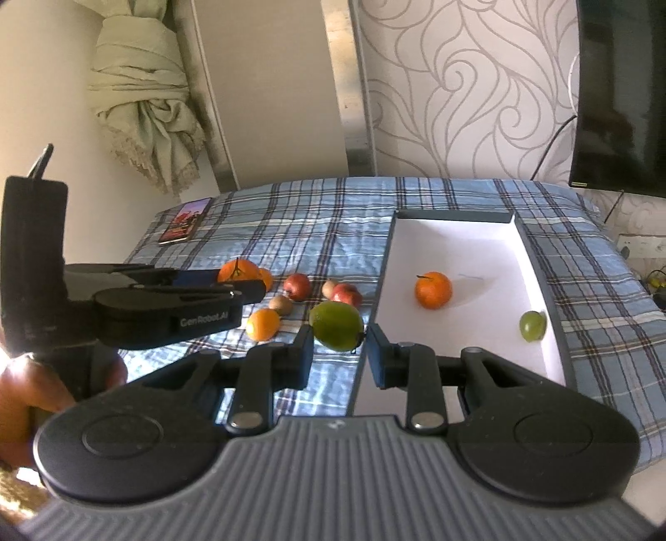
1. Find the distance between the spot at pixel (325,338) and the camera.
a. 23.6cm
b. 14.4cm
b
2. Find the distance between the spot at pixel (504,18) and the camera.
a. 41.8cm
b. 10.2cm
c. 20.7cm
a
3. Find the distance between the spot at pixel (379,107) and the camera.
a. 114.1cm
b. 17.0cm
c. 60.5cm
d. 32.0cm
c
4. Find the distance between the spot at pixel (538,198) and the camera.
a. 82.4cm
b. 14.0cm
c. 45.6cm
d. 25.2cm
c
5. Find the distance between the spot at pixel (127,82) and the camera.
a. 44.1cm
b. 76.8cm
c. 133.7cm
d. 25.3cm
a
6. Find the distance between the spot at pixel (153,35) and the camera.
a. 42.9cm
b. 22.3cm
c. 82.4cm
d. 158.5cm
a
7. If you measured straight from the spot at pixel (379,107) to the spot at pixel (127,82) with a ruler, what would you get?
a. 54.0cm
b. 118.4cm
a
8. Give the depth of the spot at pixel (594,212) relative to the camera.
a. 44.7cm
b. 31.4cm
a
